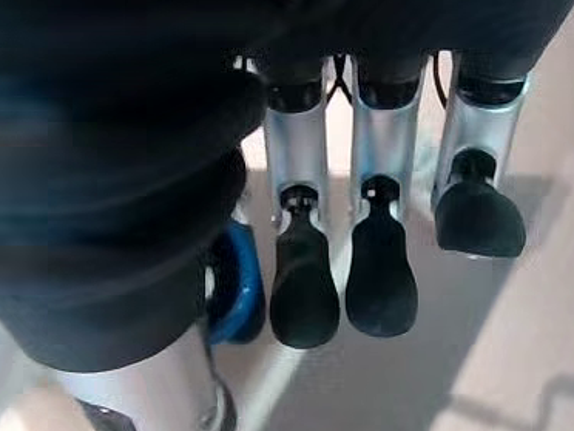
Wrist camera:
[request] Report the depth value at the spot at pixel (185, 78).
A: 0.39 metres
B: 0.22 metres
C: 0.13 metres
D: 0.07 metres
[reply] D
[request] i need the depth for the spot at pixel (25, 302)
A: 0.21 metres
B: 0.13 metres
C: 0.33 metres
D: 0.08 metres
[reply] D
[request] depth of the spot at pixel (167, 297)
A: 0.19 metres
B: 0.10 metres
C: 0.05 metres
[reply] B
[request] Is the spot at pixel (23, 346) or is the spot at pixel (42, 16) the farther one from the camera?
A: the spot at pixel (42, 16)
B: the spot at pixel (23, 346)
[reply] B
[request] If I'm looking through this camera, how far away is the spot at pixel (128, 158)?
A: 0.27 metres
B: 0.13 metres
C: 0.07 metres
D: 0.03 metres
[reply] C
[request] How far is the spot at pixel (125, 285) from where the picture was taken?
A: 0.09 metres
B: 0.06 metres
C: 0.13 metres
[reply] A
[request] How far is the spot at pixel (185, 78) located from the spot at pixel (42, 16)?
A: 0.07 metres
B: 0.04 metres
C: 0.13 metres
D: 0.02 metres
[reply] D
[request] What's the as-the-crow-flies distance from the spot at pixel (125, 285) to the spot at pixel (23, 346)?
A: 0.02 metres
B: 0.03 metres
[reply] B
